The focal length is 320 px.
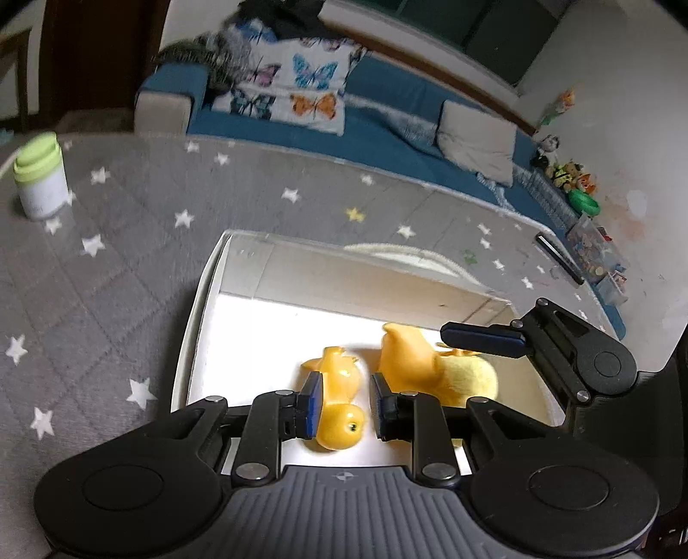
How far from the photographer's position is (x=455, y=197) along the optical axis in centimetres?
56.7

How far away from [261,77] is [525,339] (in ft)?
4.705

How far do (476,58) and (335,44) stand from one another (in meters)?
1.714

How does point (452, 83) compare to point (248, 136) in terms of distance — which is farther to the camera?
point (452, 83)

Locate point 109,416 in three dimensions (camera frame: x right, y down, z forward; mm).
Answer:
(-163, 78, 164)

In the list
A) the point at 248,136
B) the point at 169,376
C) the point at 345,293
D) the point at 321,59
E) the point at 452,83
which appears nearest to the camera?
the point at 169,376

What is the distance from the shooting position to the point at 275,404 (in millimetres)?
94

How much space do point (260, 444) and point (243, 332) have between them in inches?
7.04

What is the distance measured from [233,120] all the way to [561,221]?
2.069 metres

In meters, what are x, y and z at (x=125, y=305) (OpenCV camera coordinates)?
(-0.180, 0.003, 0.214)

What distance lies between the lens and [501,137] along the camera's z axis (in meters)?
1.724

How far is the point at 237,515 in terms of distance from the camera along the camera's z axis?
4.7 centimetres

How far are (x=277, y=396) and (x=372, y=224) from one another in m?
0.331

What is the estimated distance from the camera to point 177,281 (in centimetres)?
24.7

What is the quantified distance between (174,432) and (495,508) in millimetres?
80

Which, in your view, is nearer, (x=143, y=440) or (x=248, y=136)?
(x=143, y=440)

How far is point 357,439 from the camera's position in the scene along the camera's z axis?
194mm

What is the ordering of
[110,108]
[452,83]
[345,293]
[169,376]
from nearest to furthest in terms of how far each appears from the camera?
[169,376] → [345,293] → [110,108] → [452,83]

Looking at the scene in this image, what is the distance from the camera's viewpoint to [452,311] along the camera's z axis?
0.993ft

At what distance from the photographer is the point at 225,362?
8.68 inches

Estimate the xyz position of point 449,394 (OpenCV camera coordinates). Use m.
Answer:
(0.081, 0.072, 0.235)

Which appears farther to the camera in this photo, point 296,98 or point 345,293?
point 296,98

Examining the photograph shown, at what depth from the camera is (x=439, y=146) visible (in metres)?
1.742
